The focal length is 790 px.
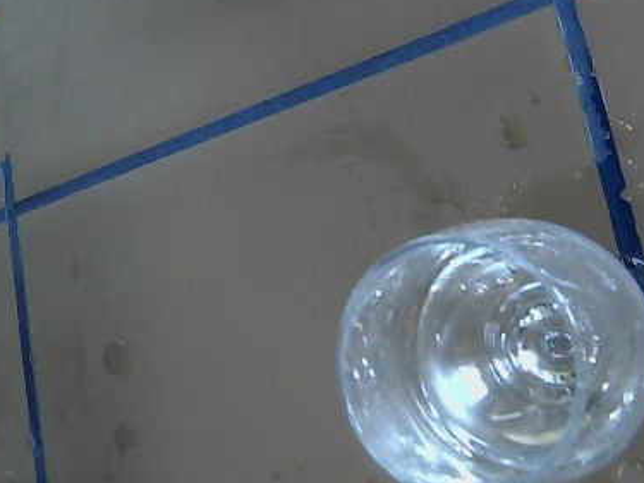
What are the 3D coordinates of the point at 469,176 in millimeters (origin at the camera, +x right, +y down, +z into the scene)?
(74, -33, 395)

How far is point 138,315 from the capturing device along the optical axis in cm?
50.2

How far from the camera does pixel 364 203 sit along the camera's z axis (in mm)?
424

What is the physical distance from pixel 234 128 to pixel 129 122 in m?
0.085

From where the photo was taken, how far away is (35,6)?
56.9 centimetres

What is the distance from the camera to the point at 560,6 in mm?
376

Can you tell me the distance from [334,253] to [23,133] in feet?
0.887

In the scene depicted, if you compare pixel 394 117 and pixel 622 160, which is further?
pixel 394 117

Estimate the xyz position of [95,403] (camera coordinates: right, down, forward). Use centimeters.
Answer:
(-14.6, 10.4, 51.6)

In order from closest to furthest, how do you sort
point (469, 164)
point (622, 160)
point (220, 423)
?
point (622, 160), point (469, 164), point (220, 423)

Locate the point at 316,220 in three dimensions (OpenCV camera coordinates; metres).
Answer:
(-0.003, -0.011, 0.439)

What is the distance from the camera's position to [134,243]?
50.7 centimetres

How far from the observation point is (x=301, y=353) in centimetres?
44.0

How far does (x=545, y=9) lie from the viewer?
14.94 inches

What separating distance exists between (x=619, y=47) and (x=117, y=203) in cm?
31.8

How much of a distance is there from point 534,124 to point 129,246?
267 mm

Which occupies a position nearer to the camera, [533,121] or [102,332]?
[533,121]

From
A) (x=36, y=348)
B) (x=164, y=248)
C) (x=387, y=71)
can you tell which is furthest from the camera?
(x=36, y=348)

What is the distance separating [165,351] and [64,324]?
0.297 feet

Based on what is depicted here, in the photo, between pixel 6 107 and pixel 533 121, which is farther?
pixel 6 107

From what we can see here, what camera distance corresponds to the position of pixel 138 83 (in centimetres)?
51.4

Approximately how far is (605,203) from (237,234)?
208 millimetres

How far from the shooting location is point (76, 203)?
1.760 feet
